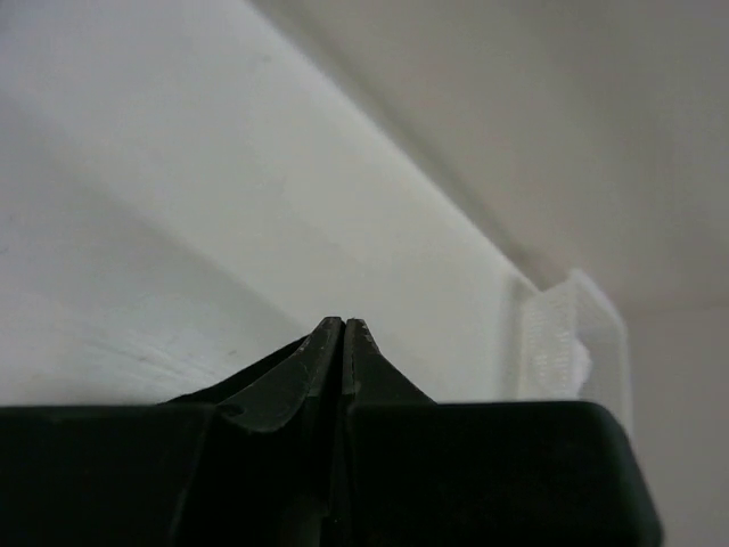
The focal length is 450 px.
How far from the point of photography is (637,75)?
484 millimetres

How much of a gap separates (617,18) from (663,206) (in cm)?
31.7

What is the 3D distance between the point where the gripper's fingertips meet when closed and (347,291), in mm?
361

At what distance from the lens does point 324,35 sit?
545mm

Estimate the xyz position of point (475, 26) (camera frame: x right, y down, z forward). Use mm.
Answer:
(132, -279, 486)

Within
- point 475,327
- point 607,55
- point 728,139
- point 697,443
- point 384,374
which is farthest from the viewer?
point 697,443

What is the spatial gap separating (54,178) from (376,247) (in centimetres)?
34.2

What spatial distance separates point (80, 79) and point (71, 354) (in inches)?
8.48

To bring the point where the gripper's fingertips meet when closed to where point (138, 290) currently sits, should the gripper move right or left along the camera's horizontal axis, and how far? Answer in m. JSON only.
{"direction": "left", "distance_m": 0.168}

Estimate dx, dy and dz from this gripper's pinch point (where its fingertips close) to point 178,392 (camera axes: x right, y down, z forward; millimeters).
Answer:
(-140, 75, 209)

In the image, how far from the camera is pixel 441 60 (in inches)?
21.04

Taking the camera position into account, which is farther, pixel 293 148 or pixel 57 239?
pixel 293 148

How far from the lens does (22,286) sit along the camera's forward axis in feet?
0.981

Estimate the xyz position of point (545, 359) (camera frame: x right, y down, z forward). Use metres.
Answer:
(0.334, 0.141, 0.782)

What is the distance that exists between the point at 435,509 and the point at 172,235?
15.33 inches

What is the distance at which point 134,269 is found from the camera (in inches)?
13.85

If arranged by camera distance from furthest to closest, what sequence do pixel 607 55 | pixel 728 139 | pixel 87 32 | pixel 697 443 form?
pixel 697 443 → pixel 728 139 → pixel 607 55 → pixel 87 32

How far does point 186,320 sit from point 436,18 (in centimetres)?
41.6

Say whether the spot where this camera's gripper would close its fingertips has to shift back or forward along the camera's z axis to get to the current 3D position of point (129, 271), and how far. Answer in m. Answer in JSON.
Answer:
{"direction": "forward", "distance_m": 0.199}

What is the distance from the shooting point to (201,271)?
390 mm

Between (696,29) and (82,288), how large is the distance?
59.8 centimetres

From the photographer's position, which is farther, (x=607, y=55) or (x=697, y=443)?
(x=697, y=443)

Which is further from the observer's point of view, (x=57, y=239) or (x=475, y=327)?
(x=475, y=327)

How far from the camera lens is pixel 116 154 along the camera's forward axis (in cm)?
35.7

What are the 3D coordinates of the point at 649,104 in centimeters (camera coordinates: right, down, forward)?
(34.0, -20.3, 50.8)

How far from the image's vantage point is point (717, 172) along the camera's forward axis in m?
0.565

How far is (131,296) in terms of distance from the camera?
34.7 centimetres
